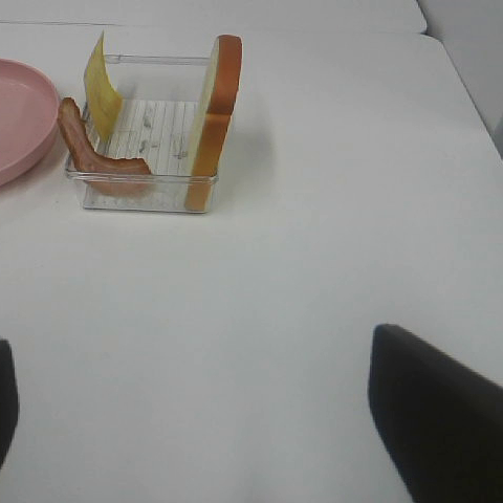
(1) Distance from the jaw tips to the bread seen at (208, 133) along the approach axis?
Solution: ~30.5 cm
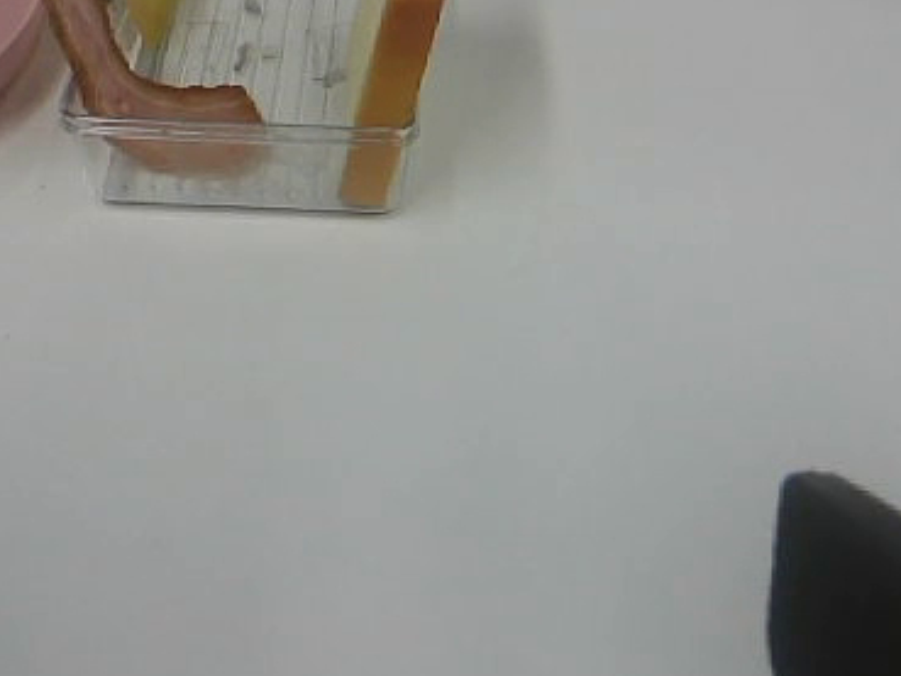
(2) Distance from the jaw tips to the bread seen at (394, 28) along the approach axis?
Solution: ~30.5 cm
